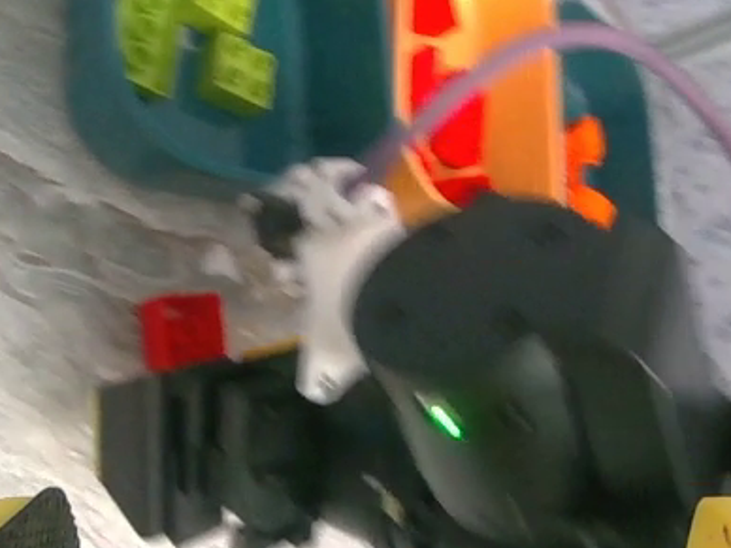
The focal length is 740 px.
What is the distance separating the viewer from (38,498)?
0.09 meters

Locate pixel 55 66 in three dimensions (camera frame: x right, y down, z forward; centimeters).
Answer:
(-13.9, -9.3, 32.7)

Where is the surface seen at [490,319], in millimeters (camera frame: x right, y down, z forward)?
(25, 9, 147)

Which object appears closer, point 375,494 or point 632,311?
point 632,311

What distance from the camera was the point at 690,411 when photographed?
14.9cm

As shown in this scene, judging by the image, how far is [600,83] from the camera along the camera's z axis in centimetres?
66.9

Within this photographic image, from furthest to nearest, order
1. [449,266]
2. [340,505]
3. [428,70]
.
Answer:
[428,70], [340,505], [449,266]

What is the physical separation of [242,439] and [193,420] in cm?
2.1

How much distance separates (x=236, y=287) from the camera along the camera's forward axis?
1.236ft

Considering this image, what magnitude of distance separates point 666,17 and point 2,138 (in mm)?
819

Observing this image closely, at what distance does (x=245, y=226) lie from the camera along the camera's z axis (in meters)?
0.39

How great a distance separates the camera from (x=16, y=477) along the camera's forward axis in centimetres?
28.5

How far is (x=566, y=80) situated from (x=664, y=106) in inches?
12.71

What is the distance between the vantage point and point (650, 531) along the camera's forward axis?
15.5 cm

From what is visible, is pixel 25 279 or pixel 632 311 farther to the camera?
pixel 25 279

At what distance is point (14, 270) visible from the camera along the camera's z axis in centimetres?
29.9

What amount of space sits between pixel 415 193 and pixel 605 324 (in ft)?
0.90

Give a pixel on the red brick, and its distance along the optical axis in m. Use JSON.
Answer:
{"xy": [183, 330], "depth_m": 0.325}
